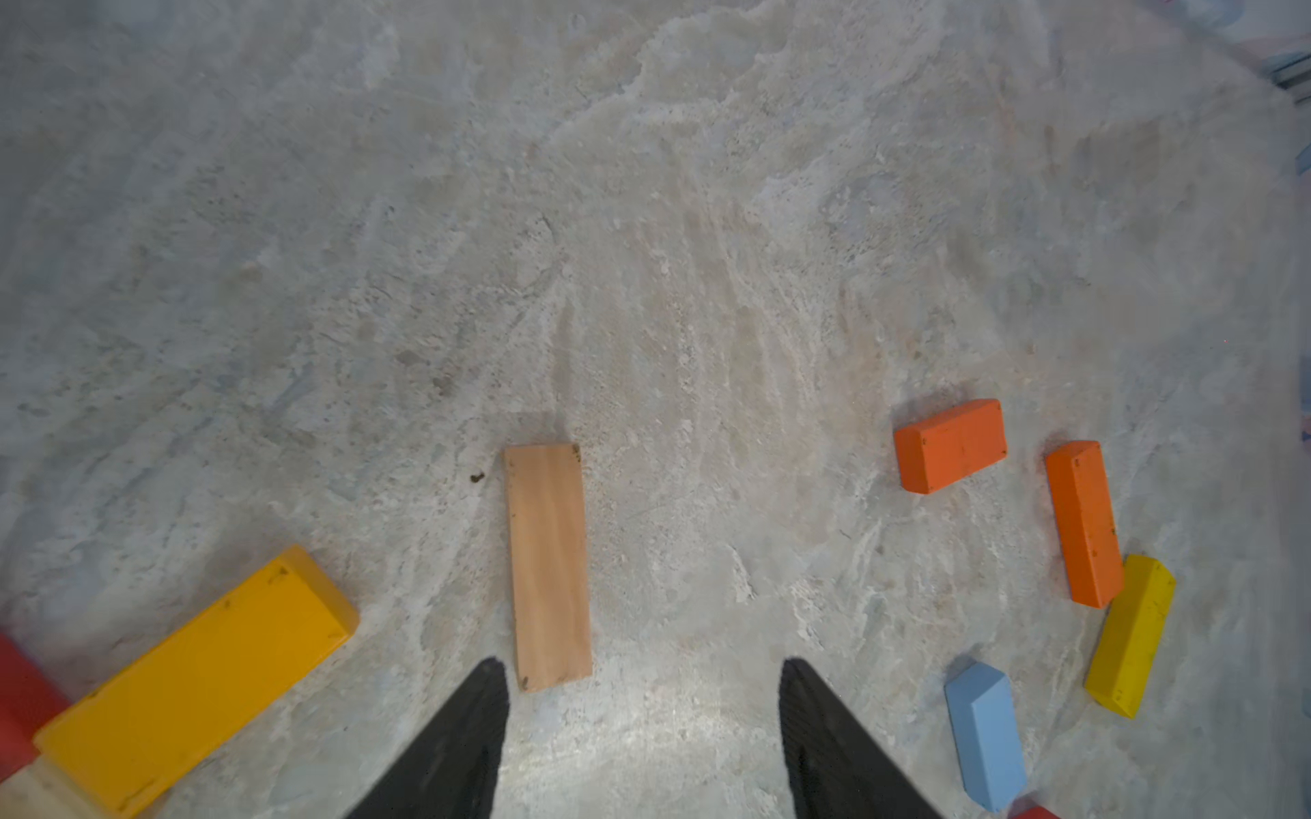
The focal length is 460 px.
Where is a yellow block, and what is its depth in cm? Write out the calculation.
Pixel: (125, 743)
Opposite edges: (166, 639), (236, 731)
Size in the image = √((236 − 166)² + (731 − 639)²) = 116 px
Actual size ≈ 2.9 cm
Distance from the camera = focal length × actual size / size in the image = 460 × 2.9 / 116 = 11.5 cm
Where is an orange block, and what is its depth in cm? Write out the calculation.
Pixel: (949, 445)
Opposite edges: (939, 414), (964, 477)
Size in the image = √((964 − 939)² + (477 − 414)²) = 68 px
Actual size ≈ 3.3 cm
Distance from the camera = focal length × actual size / size in the image = 460 × 3.3 / 68 = 22.3 cm
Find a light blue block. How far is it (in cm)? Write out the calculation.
Pixel: (980, 706)
Opposite edges: (956, 743), (1017, 731)
Size in the image = √((1017 − 956)² + (743 − 731)²) = 62 px
Actual size ≈ 3.2 cm
Distance from the camera = focal length × actual size / size in the image = 460 × 3.2 / 62 = 23.7 cm
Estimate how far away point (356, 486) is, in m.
0.143
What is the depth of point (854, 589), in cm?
21.8
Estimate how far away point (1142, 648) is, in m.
0.287
